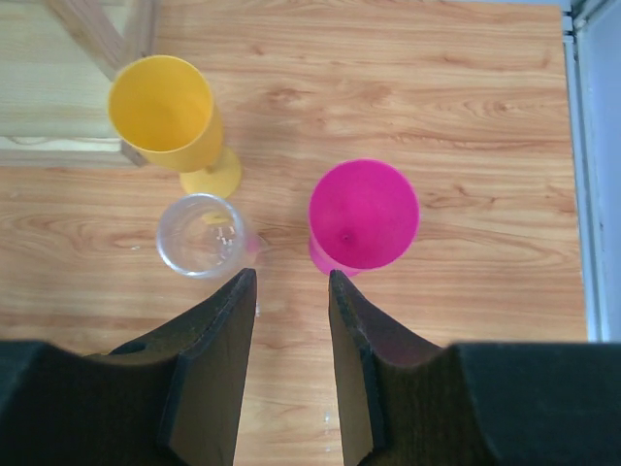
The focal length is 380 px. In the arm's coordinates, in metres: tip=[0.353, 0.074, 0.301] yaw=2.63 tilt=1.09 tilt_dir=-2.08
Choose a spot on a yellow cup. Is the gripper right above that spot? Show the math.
Yellow cup: pixel (162, 109)
Where the gripper would land: (301, 303)
Gap right in the image ≈ -0.126 m
Gap up in the image ≈ 0.169 m
Image right, in the arm's axes = (cos(yaw), sin(yaw)) = (cos(2.63), sin(2.63)) = (-0.872, 0.490)
Image up, in the arm's axes = (-sin(yaw), cos(yaw)) = (-0.490, -0.872)
Move = gap right × image right + gap up × image up = -0.126 × (-0.872, 0.490) + 0.169 × (-0.490, -0.872) = (0.027, -0.209) m
Goal = tip + move = (0.353, 0.074) + (0.027, -0.209) = (0.380, -0.135) m
Distance to move = √(0.027² + (-0.209)²) = 0.211 m
Lined up (within 0.02 m)? 0.211 ≥ 0.02, so no
